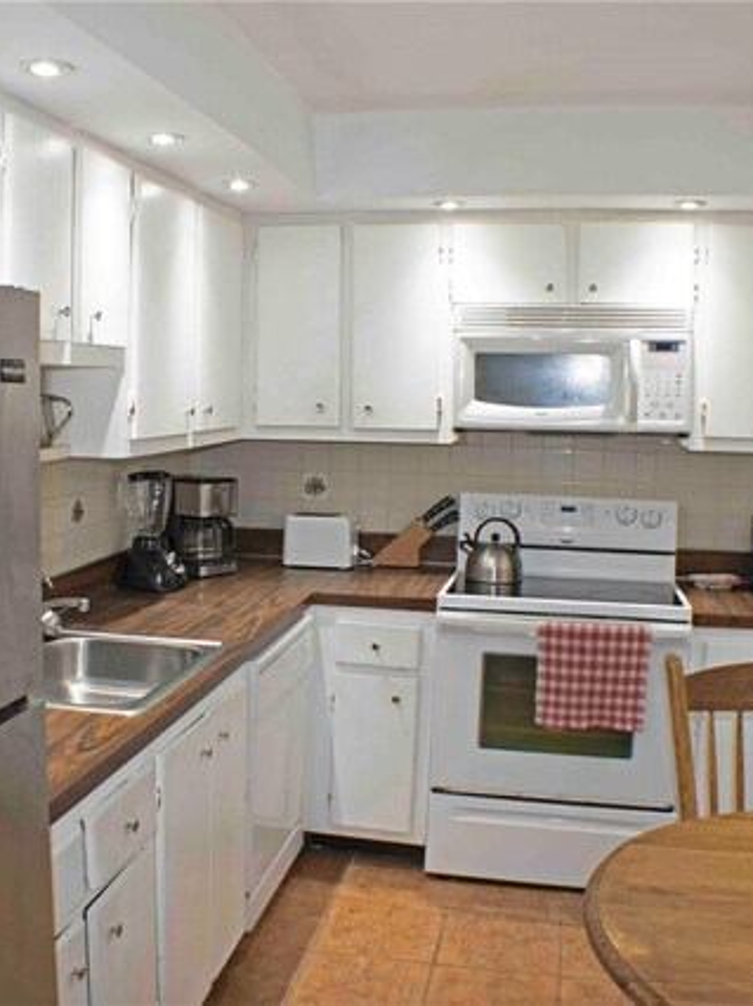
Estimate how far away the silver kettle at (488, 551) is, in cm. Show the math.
Opposite edges: (493, 515), (492, 586)
Physical size ≈ 24.1 cm
Apparent size = √((493 - 492)² + (586 - 515)²) = 71 px
Focal length ≈ 1160 px
Depth = focal length × physical size / apparent size = 1160 × 24.1 / 71 = 393.7 cm
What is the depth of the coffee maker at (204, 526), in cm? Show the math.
Opposite edges: (203, 475), (201, 578)
Physical size ≈ 36.6 cm
Apparent size = √((203 - 201)² + (578 - 475)²) = 103 px
Depth = focal length × physical size / apparent size = 1160 × 36.6 / 103 = 412.2 cm
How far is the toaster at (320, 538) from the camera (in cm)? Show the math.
Opposite edges: (282, 543), (358, 543)
Physical size ≈ 28.4 cm
Apparent size = 358 - 282 = 76 px
Depth = focal length × physical size / apparent size = 1160 × 28.4 / 76 = 433.5 cm
